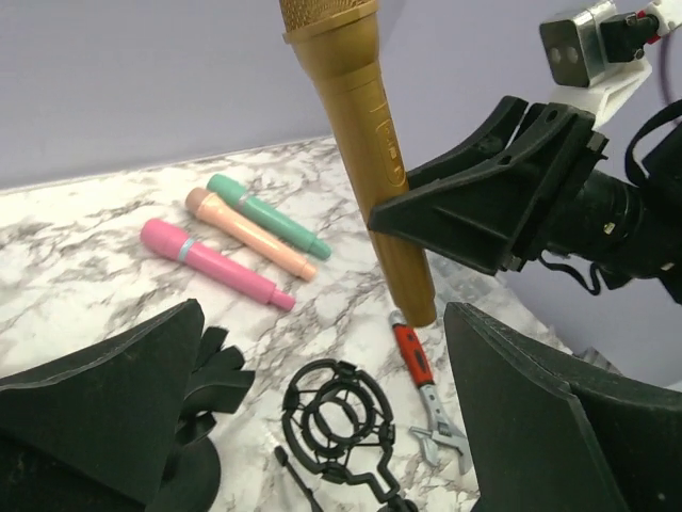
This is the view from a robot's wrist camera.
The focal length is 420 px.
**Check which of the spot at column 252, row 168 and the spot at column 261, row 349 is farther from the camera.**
spot at column 252, row 168

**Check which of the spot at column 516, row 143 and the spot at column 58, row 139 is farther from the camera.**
spot at column 58, row 139

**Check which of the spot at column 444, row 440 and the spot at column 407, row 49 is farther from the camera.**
spot at column 407, row 49

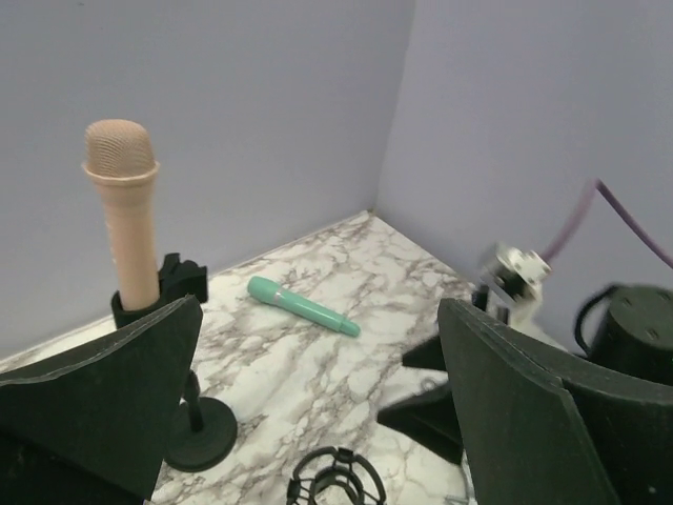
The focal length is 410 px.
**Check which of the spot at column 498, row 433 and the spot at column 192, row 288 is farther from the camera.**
spot at column 192, row 288

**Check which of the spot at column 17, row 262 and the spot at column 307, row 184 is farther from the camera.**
spot at column 307, row 184

